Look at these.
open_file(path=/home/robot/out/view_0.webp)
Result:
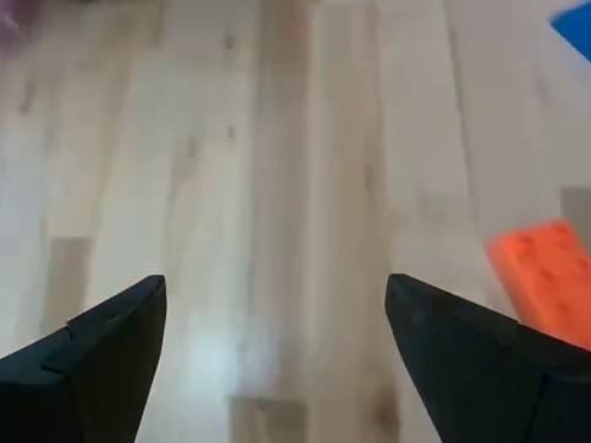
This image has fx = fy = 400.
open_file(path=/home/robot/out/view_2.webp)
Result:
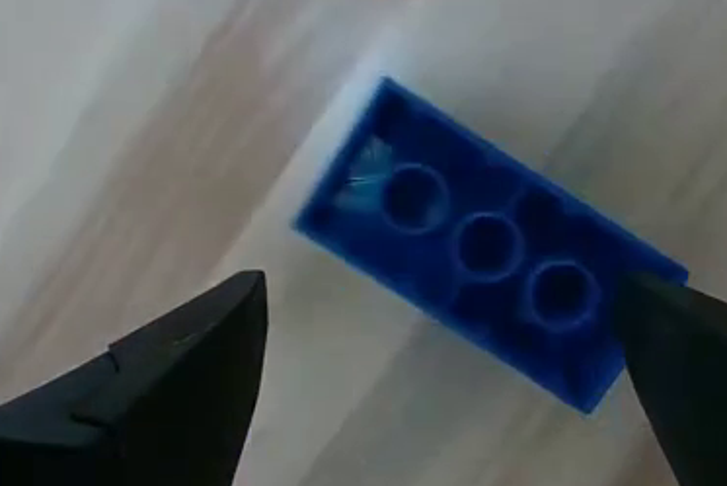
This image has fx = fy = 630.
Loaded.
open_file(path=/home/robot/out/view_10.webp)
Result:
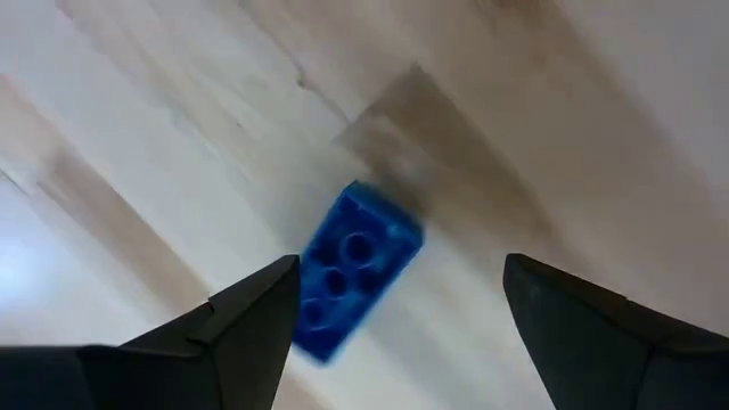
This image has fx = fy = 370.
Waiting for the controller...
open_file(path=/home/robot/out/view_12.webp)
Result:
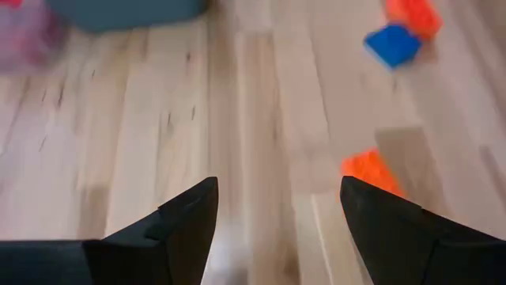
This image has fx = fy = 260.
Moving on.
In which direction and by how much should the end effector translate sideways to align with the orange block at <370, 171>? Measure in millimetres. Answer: Right: 88 mm
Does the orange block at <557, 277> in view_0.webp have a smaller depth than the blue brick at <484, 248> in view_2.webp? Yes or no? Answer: No
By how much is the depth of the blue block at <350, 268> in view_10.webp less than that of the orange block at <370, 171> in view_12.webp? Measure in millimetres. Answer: 92 mm
